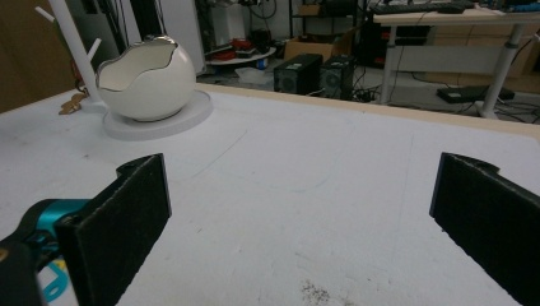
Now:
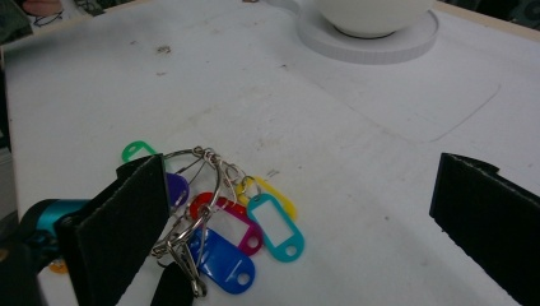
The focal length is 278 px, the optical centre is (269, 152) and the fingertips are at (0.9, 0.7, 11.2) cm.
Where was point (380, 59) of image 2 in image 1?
[166, 132]
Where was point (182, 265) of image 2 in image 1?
out of view
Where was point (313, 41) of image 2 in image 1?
[115, 132]
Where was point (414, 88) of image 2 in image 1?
[190, 146]
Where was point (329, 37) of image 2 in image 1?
[127, 126]
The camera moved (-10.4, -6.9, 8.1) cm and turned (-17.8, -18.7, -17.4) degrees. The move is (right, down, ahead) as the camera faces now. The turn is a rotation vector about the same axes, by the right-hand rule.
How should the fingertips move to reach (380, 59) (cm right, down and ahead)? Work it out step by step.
In image 1: (166, 132)
Lens distortion: small
Without the rotation = (166, 132) rotated by (17.8, 18.7, 17.4) degrees = (280, 27)
Disparity in x = 280 - 380 = -100 px
Pixels from centre = 280 - 269 = 11 px
Depth = (focal length * move right - pixels from centre * move ahead) / disparity = (278 * (-10.4) - 11 * 8.1) / (-100) = (-2891.2 - 89.1) / (-100) = -2980.3 / (-100) = 29.8 cm
Right of the camera = (x - centre x) * depth / focal length = (380 - 269) * 29.8 / 278 = 11.9 cm
Down from the camera = (y - centre y) * depth / focal length = (59 - 152) * 29.8 / 278 = -10.0 cm
From the fingertips = (right, down, depth) - fingertips = (11.9, -10.0, 29.8) - (0.9, 0.7, 11.2) = (11.0, -10.7, 18.6) cm
If I closed now, would that point be between the fingertips? no
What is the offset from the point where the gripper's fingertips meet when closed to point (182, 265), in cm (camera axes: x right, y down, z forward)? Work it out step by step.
In image 1: out of view, so can't triangulate
Estimated depth ~ 15.7 cm
Right of the camera = (x - centre x) * depth / focal length = (182 - 269) * 15.7 / 278 = -4.9 cm
Down from the camera = (y - centre y) * depth / focal length = (265 - 152) * 15.7 / 278 = 6.4 cm
From the fingertips = (right, down, depth) - fingertips = (-4.9, 6.4, 15.7) - (0.9, 0.7, 11.2) = (-5.8, 5.7, 4.5) cm
If I closed now, would that point be between the fingertips? no
